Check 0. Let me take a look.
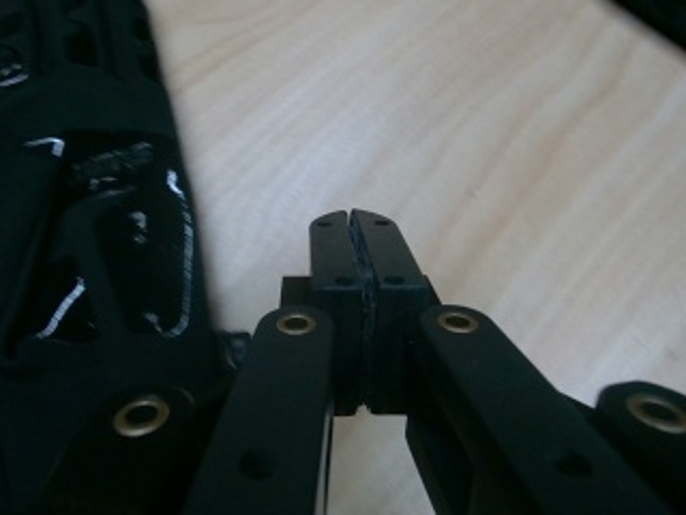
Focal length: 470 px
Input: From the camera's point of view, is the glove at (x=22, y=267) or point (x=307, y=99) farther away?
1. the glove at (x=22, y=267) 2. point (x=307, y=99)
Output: 2
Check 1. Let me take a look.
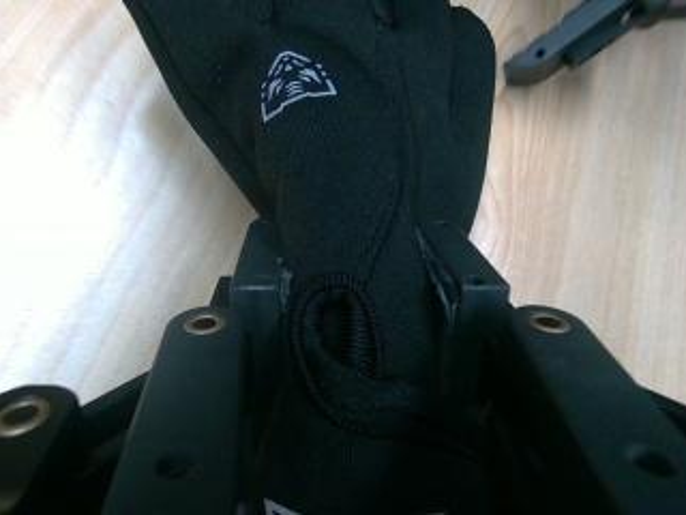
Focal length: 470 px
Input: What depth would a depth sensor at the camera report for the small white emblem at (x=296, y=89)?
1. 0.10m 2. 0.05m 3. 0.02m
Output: 1
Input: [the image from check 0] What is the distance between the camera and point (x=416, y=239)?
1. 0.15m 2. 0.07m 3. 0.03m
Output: 1
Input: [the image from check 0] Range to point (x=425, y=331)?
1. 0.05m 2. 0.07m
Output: 2
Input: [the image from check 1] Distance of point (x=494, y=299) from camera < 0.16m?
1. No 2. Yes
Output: 2
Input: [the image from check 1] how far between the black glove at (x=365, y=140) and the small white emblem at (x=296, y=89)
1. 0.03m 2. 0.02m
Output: 2
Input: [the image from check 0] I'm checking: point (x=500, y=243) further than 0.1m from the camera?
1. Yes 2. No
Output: 1
